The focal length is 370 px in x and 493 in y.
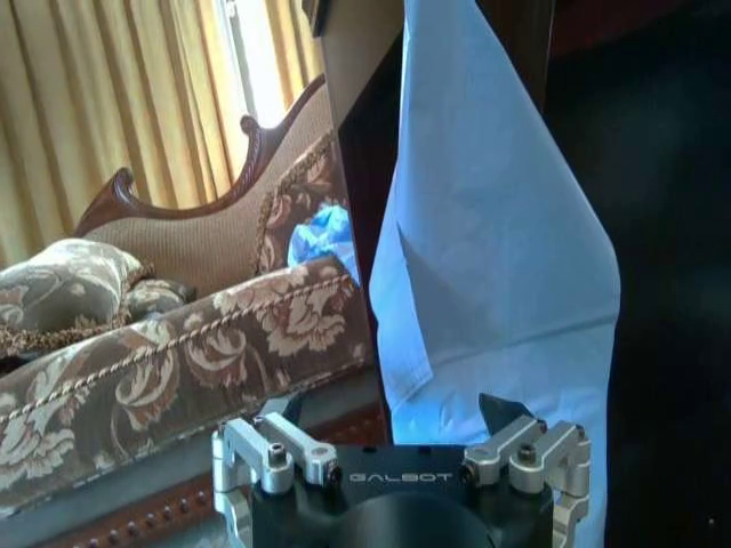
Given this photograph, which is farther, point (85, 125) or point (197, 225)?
point (85, 125)

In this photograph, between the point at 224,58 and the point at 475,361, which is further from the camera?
the point at 224,58

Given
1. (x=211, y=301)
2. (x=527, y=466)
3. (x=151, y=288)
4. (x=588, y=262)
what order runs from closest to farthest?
(x=527, y=466)
(x=588, y=262)
(x=211, y=301)
(x=151, y=288)

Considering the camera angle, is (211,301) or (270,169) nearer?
(211,301)

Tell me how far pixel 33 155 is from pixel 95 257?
133.3cm

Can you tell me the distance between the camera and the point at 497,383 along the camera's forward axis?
28.5 cm

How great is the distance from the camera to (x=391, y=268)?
0.796ft

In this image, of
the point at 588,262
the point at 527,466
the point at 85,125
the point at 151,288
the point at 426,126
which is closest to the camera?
the point at 527,466

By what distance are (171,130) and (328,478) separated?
8.166ft

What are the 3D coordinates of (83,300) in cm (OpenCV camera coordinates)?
(-76.2, 4.1, 98.2)

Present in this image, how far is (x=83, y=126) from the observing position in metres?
2.086

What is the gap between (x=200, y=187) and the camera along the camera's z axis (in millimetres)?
2245

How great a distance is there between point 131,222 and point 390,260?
69.07 inches

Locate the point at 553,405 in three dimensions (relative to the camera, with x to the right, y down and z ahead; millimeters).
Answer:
(149, 76, 298)

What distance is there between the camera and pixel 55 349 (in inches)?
34.80

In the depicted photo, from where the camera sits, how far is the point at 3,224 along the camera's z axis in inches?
80.53

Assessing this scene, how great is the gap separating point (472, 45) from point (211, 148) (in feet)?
7.601

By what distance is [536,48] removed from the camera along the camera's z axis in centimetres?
23.0

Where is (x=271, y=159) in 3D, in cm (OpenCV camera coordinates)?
(-47.7, -44.2, 180.4)

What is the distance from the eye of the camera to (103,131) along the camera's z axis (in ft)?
6.927

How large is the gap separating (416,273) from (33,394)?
936 millimetres

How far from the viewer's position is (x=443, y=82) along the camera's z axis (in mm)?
216

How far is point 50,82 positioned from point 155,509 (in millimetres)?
2089
